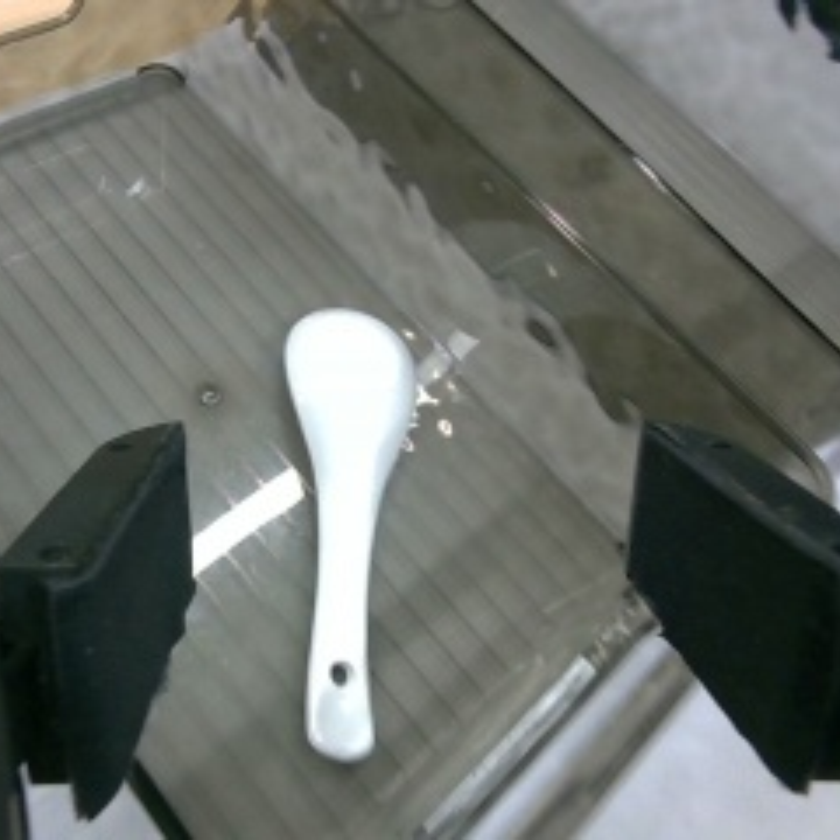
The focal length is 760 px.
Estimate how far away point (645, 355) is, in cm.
19.2
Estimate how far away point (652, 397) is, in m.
0.198
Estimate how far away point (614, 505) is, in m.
0.233
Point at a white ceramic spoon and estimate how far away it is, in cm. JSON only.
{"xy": [351, 369], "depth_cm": 22.1}
